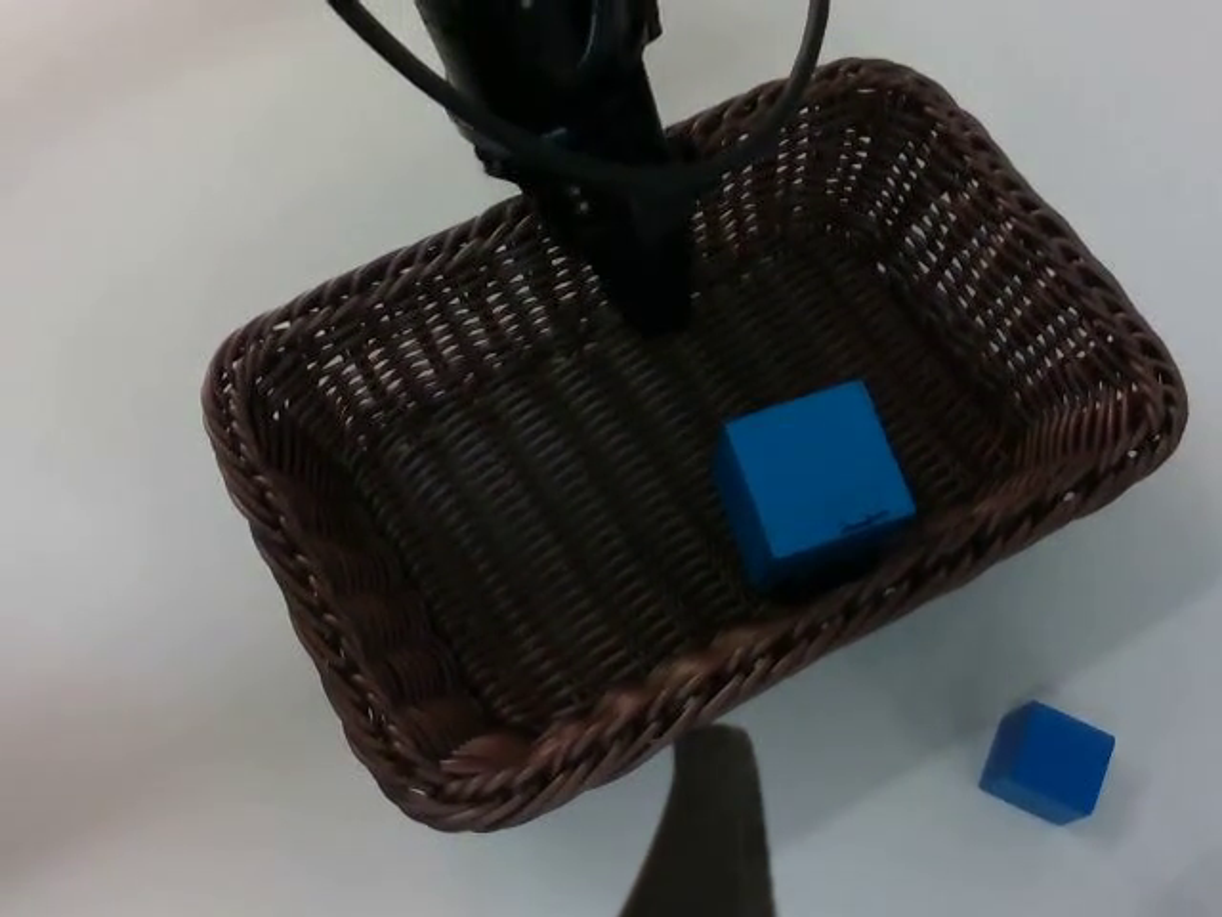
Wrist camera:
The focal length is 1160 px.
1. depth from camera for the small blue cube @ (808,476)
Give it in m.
~0.378 metres.
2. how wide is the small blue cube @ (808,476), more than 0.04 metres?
Yep.
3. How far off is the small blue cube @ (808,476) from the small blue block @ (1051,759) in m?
~0.122 metres.
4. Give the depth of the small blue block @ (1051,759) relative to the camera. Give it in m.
~0.383 metres.
